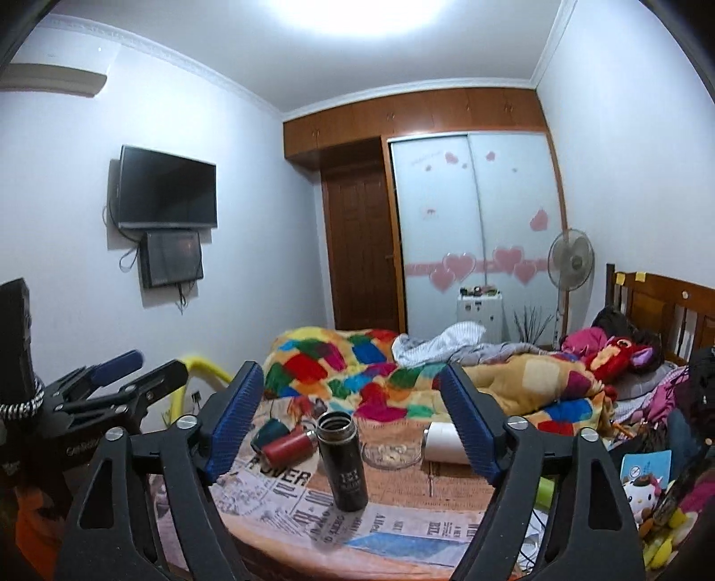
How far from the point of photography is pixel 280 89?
72.75 inches

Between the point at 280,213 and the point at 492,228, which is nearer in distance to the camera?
the point at 492,228

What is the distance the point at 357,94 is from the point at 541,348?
2823mm

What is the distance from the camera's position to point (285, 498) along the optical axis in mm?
419

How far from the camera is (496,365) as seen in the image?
80.2 cm

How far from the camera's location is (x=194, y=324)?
147.5 cm

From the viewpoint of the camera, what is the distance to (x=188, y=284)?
1.44 m

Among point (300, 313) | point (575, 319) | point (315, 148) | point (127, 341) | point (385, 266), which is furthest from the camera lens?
point (385, 266)

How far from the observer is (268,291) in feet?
7.39

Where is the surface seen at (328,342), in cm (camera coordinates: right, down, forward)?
(-9.4, 21.4, 125.1)

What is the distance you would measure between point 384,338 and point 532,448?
1331mm

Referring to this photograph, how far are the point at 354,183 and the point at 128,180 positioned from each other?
2432 mm

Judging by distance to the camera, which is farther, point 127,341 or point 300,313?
point 300,313

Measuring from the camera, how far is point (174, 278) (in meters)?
1.27

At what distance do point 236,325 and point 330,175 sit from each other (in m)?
2.09

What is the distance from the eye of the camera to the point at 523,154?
5.839ft

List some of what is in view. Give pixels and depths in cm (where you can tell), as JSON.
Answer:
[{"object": "glass ashtray", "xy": [391, 454]}, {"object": "dark green cup", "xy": [268, 432], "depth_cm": 55.9}]

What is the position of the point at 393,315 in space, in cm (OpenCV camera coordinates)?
(49.1, 21.9, 305.3)
